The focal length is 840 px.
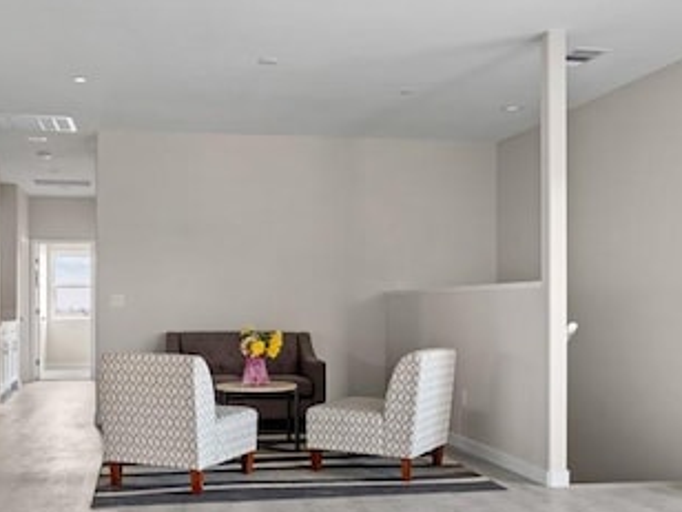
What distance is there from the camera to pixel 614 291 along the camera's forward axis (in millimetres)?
6373

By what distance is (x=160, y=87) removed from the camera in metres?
6.14

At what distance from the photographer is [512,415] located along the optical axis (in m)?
5.40

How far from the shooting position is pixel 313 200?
804 cm

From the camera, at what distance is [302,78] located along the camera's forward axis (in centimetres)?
599

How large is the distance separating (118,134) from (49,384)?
470cm

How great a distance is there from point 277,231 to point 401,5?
12.0 feet

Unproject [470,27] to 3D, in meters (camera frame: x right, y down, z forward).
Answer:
(0.73, -1.29, 4.94)

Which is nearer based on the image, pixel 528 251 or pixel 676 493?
pixel 676 493

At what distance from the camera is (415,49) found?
5.35m

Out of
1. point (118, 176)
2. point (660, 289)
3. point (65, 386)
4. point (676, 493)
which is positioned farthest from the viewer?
point (65, 386)

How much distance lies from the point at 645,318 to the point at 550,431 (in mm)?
1497

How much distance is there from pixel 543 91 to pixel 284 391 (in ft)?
8.34

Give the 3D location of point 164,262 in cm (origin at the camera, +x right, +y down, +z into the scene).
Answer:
(-162, 7, 768)

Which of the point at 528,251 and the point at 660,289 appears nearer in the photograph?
the point at 660,289

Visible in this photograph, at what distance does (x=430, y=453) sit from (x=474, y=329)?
0.93 m

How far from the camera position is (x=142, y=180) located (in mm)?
7689

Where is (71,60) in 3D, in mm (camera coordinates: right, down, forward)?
(-1734, -1246, 5426)

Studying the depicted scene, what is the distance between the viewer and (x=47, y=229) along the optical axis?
12022 mm

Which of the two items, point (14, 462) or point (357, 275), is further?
point (357, 275)

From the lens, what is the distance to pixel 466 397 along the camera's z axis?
6129 millimetres

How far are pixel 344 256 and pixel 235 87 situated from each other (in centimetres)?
239

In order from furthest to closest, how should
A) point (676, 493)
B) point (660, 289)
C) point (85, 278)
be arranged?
point (85, 278)
point (660, 289)
point (676, 493)
